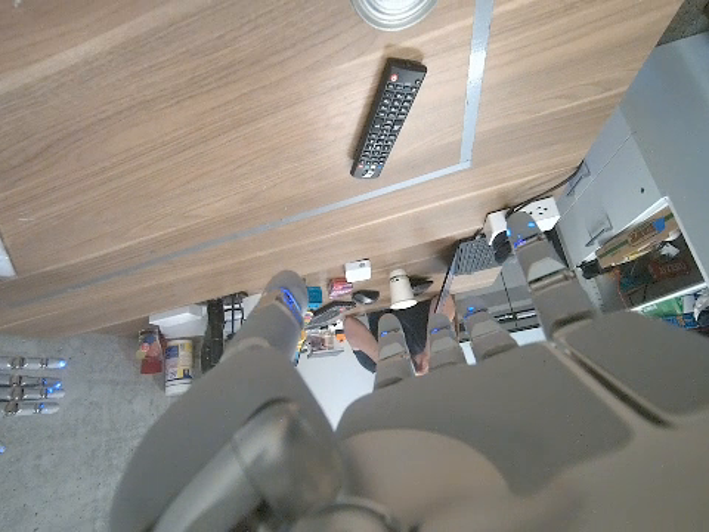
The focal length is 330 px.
Query: What depth does the camera see the black TV remote @ <386, 117> at, in centimeters? A rough figure will do.
Result: Approximately 42 centimetres
Query: How far back from the lens is the surface at <173, 243>, in centimeters? A rough figure will do.
Result: Approximately 63 centimetres
Query: Is the surface at <632, 282> nearer to the point the photo was taken from than the surface at <226, 223>? True or false?
Result: False
Query: Please report the distance between the lens and the surface at <390, 200>. In centimeters, please. A rough figure will do.
Result: Approximately 62 centimetres
